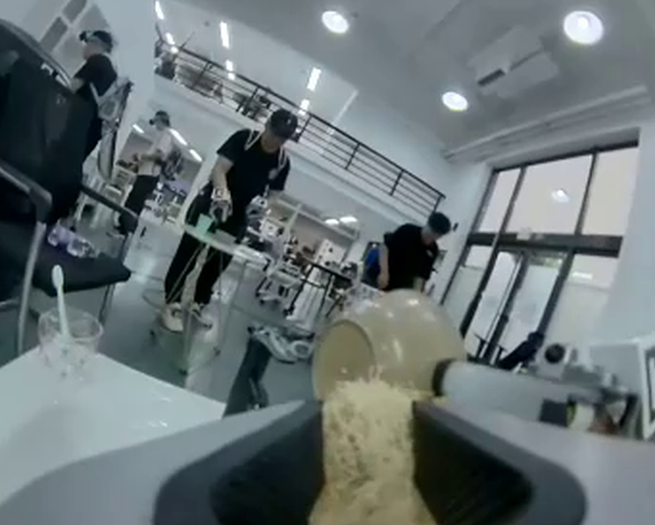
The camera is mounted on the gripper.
> Find the depth of pixel (483, 383).
Approximately 0.13 meters.
> nearer the camera? pixel (406, 137) or pixel (473, 516)
Pixel (473, 516) sits closer.
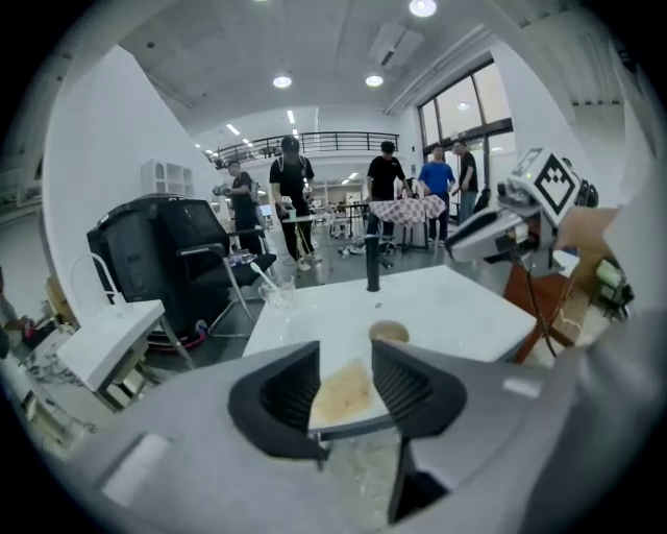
> Find the depth of pixel (245, 221).
Approximately 2.28 meters.
> nearer the camera? pixel (244, 193) or pixel (249, 326)
Pixel (249, 326) sits closer.
